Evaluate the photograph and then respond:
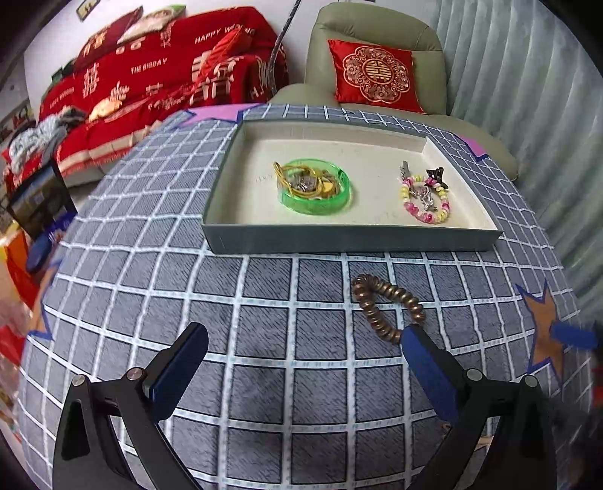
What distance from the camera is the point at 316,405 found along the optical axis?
0.123 m

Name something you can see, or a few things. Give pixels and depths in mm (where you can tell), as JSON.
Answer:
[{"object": "pink-yellow bead bracelet", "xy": [425, 199]}, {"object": "green bangle", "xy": [316, 187]}, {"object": "green armchair", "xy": [377, 68], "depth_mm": 725}, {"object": "red sofa", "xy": [151, 75]}, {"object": "grey tray", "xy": [351, 238], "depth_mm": 175}, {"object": "brown bead bracelet", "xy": [386, 307]}]

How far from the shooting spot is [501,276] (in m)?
0.189

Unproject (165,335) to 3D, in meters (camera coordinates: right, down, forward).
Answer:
(-0.101, 0.056, 0.140)

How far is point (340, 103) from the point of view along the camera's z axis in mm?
817

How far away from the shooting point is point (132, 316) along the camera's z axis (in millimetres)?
144

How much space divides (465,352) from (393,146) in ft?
1.005

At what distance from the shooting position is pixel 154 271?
6.69 inches

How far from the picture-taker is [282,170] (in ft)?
0.714

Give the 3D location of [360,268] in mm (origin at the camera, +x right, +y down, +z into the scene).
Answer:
(46, 8, 184)

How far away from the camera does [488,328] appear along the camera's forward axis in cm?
15.4

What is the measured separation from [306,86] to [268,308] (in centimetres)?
87.2

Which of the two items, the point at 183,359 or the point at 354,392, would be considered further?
the point at 354,392

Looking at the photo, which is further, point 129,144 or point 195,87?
point 129,144

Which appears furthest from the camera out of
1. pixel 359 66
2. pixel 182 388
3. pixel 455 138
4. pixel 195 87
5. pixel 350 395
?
pixel 359 66

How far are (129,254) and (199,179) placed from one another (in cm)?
12.1

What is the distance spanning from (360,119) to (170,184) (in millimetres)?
359

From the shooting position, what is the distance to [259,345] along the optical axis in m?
0.144
